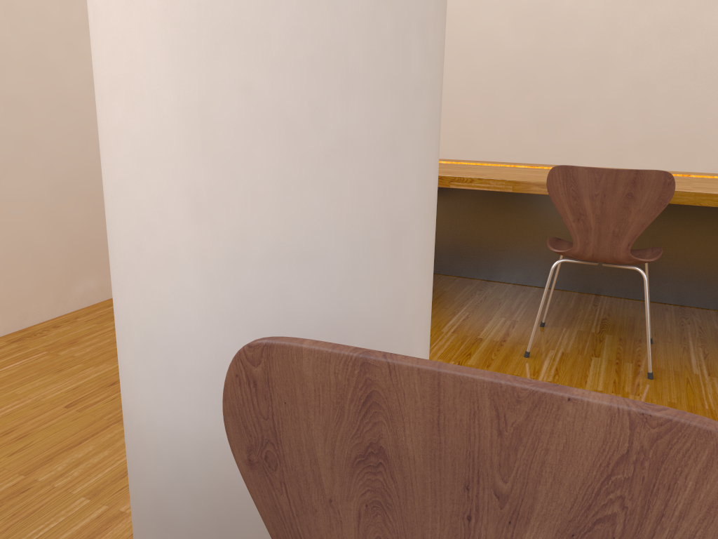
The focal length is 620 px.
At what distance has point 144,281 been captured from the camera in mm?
683

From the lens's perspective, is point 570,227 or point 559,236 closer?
point 570,227

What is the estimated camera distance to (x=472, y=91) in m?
4.82

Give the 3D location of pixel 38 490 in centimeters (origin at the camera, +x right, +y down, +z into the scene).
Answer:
(-74, 51, 143)

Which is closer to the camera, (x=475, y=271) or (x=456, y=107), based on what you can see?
(x=475, y=271)

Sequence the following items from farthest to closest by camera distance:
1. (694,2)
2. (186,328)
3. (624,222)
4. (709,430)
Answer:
(694,2)
(624,222)
(186,328)
(709,430)

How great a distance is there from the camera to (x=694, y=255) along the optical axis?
2.81 meters

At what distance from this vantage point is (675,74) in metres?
4.23

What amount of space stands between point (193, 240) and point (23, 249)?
82.0 inches

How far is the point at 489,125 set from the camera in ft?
15.8

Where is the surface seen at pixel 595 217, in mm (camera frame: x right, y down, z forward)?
(784, -171, 2060)

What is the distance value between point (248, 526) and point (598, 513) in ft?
1.45

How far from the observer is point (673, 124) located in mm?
4304

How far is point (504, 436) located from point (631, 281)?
2781 millimetres

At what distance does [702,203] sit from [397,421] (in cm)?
203

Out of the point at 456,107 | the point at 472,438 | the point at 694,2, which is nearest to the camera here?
the point at 472,438

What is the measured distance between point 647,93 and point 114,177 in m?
4.44

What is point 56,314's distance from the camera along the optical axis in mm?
2569

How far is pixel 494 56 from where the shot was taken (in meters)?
4.69

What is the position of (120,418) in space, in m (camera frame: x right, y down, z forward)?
(-0.67, 0.42, 1.76)

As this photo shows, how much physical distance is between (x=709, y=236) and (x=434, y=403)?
2774 millimetres

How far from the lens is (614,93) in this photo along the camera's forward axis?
4.41m

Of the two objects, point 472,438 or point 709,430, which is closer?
point 709,430
